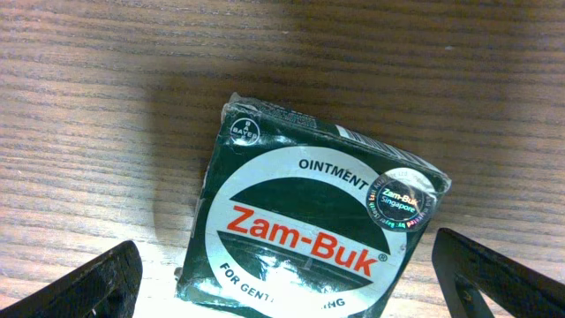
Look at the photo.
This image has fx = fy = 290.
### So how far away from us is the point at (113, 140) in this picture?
The point at (113, 140) sits about 102 mm away.

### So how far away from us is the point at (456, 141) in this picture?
The point at (456, 141) sits about 97 mm away.

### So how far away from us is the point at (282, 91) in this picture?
The point at (282, 91) sits about 95 mm away.

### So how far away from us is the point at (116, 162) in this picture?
The point at (116, 162) sits about 104 mm away.

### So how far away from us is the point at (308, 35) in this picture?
The point at (308, 35) sits about 91 mm away.

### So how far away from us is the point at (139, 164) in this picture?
The point at (139, 164) sits about 104 mm away.

